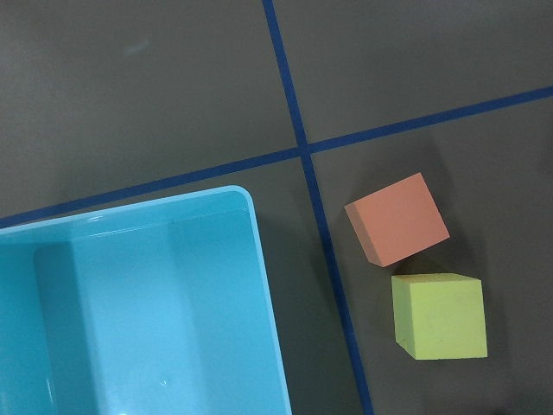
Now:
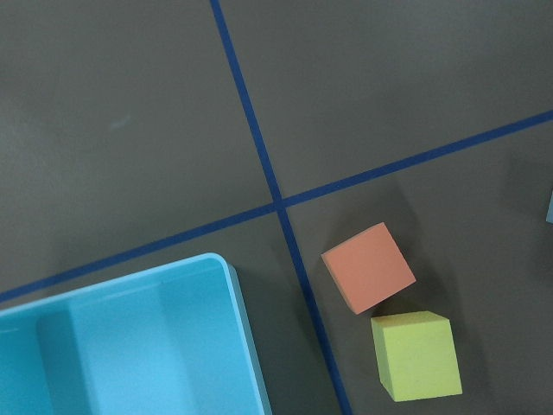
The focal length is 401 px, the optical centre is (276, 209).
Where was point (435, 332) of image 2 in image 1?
[465, 292]
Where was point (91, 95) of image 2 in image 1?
[107, 13]
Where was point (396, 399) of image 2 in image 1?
[416, 357]
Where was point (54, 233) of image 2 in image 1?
[59, 161]
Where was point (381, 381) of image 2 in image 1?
[397, 340]
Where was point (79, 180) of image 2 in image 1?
[89, 105]
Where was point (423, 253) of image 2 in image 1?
[452, 213]
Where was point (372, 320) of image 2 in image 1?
[394, 277]
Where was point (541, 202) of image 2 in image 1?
out of view
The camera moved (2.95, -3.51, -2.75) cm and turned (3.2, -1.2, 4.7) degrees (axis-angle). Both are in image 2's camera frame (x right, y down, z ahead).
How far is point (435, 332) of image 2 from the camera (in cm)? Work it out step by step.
In image 1: (465, 292)
Lens distortion: small
Without the rotation = (465, 292) rotated by (-3.2, 1.2, -4.7) degrees = (485, 300)
Disparity in x = 485 − 435 = 50 px
Pixels from centre = 485 − 276 = 209 px
Depth = (focal length × move right − pixels from centre × move ahead) ÷ disparity = (401 × 2.95 − 209 × (-2.75)) ÷ 50 = (1182.95 − (-574.75)) ÷ 50 = 1757.7 ÷ 50 = 35.2 cm
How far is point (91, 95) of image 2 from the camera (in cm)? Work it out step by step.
In image 1: (107, 13)
Lens distortion: small
Without the rotation = (107, 13) rotated by (-3.2, 1.2, -4.7) degrees = (107, 55)
Disparity in y = 55 − 95 = -40 px
Pixels from centre = 55 − 209 = -154 px
Depth = (focal length × move down − pixels from centre × move ahead) ÷ disparity = (401 × (-3.51) − (-154) × (-2.75)) ÷ (-40) = (-1407.51 − 423.5) ÷ (-40) = -1831.01 ÷ (-40) = 45.8 cm
